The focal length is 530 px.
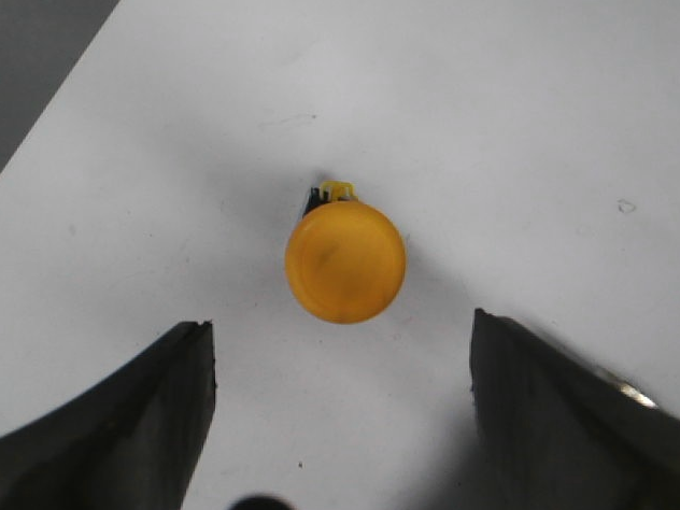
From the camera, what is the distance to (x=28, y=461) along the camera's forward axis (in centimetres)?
6.5

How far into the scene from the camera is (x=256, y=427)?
9.72 inches

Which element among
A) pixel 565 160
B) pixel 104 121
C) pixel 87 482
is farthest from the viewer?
pixel 565 160

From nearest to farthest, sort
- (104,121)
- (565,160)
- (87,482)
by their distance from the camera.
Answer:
(87,482) → (104,121) → (565,160)

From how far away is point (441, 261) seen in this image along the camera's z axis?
0.803ft

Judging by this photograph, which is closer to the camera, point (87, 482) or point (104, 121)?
point (87, 482)

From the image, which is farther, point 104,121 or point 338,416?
point 338,416

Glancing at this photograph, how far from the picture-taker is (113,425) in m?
0.07

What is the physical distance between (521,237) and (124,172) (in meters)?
0.18

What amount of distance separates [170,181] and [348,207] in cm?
10.0

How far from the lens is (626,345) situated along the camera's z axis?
261mm

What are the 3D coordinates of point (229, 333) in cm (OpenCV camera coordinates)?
(-4.9, 3.5, 23.9)

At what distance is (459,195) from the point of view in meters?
0.24

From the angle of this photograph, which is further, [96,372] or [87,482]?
[96,372]

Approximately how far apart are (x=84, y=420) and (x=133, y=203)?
16.7cm

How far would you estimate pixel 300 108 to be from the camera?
22.8 cm

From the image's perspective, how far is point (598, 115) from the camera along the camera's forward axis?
24.2 cm

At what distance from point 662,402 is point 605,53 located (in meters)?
0.17

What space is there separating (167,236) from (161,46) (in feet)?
0.26

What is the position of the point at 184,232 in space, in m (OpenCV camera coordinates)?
(-0.068, -0.010, 0.231)

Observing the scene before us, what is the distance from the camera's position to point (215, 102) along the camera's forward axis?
22.4 cm

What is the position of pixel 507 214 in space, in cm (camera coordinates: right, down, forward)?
(7.8, -1.9, 24.5)

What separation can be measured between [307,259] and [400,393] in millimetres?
115
